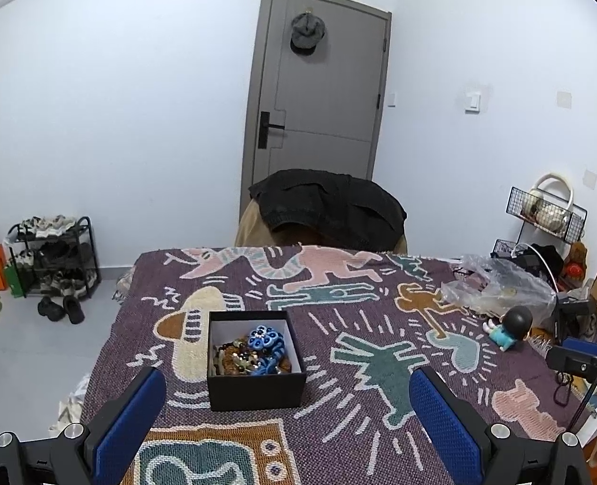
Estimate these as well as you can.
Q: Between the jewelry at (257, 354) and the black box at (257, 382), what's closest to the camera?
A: The black box.
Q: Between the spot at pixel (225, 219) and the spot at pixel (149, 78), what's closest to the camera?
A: The spot at pixel (149, 78).
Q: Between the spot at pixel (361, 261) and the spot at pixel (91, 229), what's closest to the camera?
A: The spot at pixel (361, 261).
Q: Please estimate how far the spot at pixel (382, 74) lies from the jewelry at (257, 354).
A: 2.0 m.
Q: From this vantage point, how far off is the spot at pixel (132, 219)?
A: 1.7 m.
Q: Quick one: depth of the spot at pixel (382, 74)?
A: 1.7 m.
